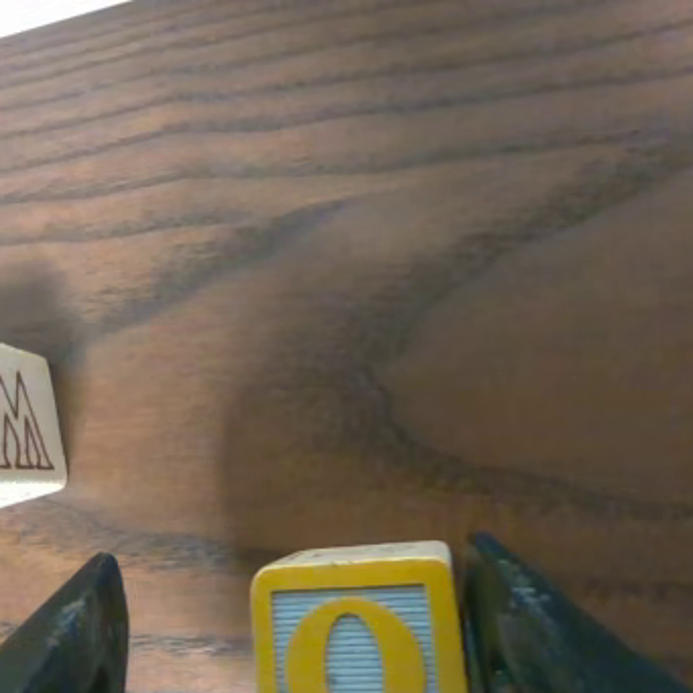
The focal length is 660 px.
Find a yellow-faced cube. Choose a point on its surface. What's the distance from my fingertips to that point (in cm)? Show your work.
Where the fingertips would meet: pixel (272, 604), depth ≈ 9.5 cm
Yellow-faced cube: pixel (358, 657), depth ≈ 8.8 cm
Forward = object depth - fingertip depth = 8.8 - 9.5 = -0.7 cm
Right of the fingertips ≈ 1.2 cm
Down from the fingertips ≈ 0.5 cm
Straight-line distance = sqrt(forward^2 + right^2 + down^2) = sqrt((-0.7)^2 + 1.2^2 + 0.5^2) = 1.5 cm
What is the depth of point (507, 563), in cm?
8.2
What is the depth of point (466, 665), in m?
0.10
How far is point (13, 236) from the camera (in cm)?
15.6
